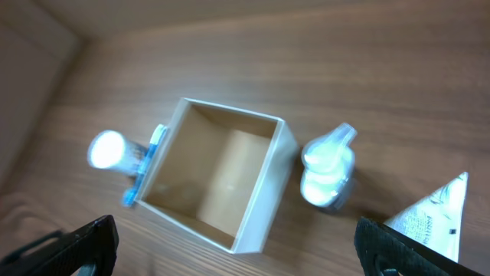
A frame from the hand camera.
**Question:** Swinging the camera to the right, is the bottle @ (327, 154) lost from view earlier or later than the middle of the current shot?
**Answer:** later

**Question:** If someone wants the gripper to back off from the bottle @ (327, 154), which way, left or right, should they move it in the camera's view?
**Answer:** left

